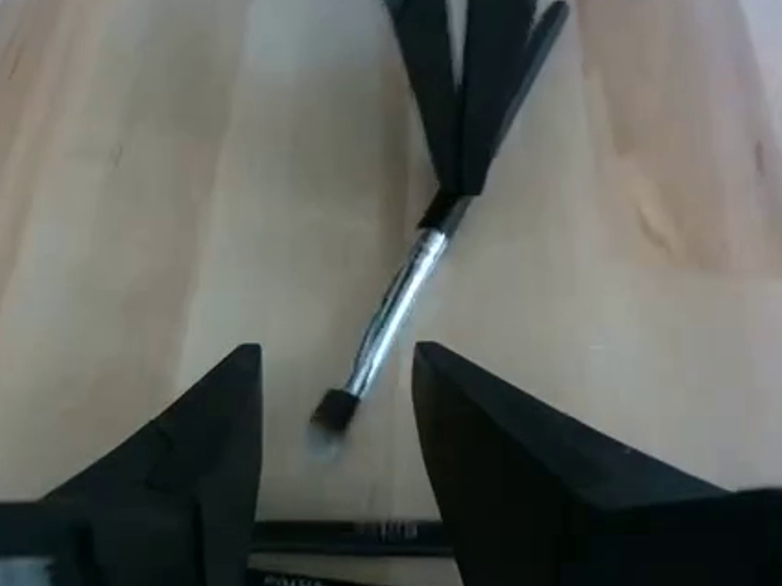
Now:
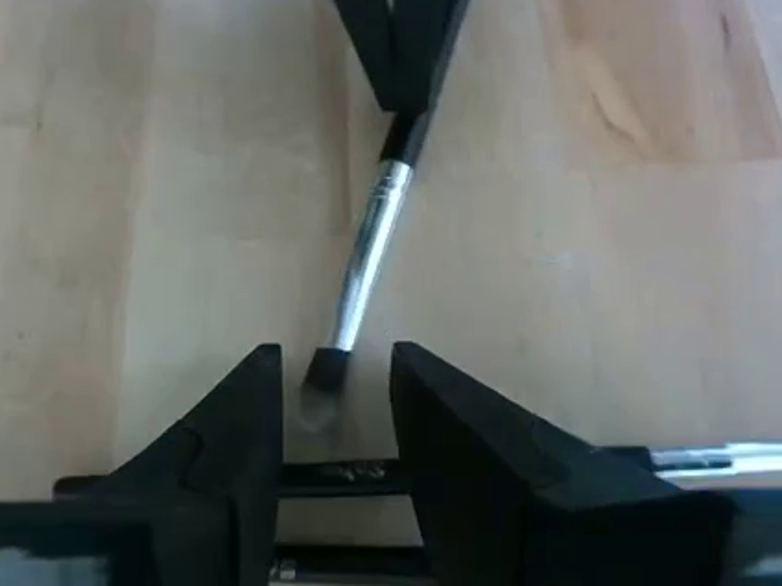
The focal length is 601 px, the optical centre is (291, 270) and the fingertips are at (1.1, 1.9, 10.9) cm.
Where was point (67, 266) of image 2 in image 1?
[130, 295]
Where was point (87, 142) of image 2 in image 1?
[159, 184]
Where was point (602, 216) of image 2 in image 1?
[633, 311]
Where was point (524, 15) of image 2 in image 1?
[576, 123]
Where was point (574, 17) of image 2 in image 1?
[622, 131]
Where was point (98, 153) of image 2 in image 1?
[168, 195]
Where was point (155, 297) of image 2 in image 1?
[210, 335]
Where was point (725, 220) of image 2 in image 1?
[749, 330]
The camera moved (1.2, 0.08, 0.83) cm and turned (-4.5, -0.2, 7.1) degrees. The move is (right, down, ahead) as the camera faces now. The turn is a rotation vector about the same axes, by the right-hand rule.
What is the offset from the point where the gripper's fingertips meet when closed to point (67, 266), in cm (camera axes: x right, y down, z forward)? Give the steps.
Match in image 1: (130, 295)
Lens distortion: small
With the camera's turn undone = (130, 295) rotated by (4.5, 0.2, -7.1) degrees = (134, 267)
Shift in x = 134 − 67 = 67 px
Pixels from centre = 134 − 291 = -157 px
Depth = (focal length × move right − pixels from centre × move ahead) ÷ shift = (601 × 1.2 − (-157) × 0.83) ÷ 67 = (721.2 − (-130.31)) ÷ 67 = 851.51 ÷ 67 = 12.7 cm
Right of the camera = (x − centre x) × depth ÷ focal length = (67 − 291) × 12.7 ÷ 601 = -4.7 cm
Down from the camera = (y − centre y) × depth ÷ focal length = (266 − 270) × 12.7 ÷ 601 = -0.1 cm
Offset = (right, down, depth) − fingertips = (-4.7, -0.1, 12.7) − (1.1, 1.9, 10.9) = (-5.8, -2.0, 1.8) cm
Between the fingers? no
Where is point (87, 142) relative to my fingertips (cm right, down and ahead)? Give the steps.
Match in image 1: (159, 184)
Lens distortion: small
With the camera's turn undone = (159, 184) rotated by (4.5, 0.2, -7.1) degrees = (147, 153)
Shift in x = 147 − 87 = 60 px
Pixels from centre = 147 − 291 = -144 px
Depth = (focal length × move right − pixels from centre × move ahead) ÷ shift = (601 × 1.2 − (-144) × 0.83) ÷ 60 = (721.2 − (-119.52)) ÷ 60 = 840.72 ÷ 60 = 14.0 cm
Right of the camera = (x − centre x) × depth ÷ focal length = (87 − 291) × 14.0 ÷ 601 = -4.8 cm
Down from the camera = (y − centre y) × depth ÷ focal length = (142 − 270) × 14.0 ÷ 601 = -3.0 cm
Offset = (right, down, depth) − fingertips = (-4.8, -3.0, 14.0) − (1.1, 1.9, 10.9) = (-5.9, -4.9, 3.1) cm
Between the fingers? no
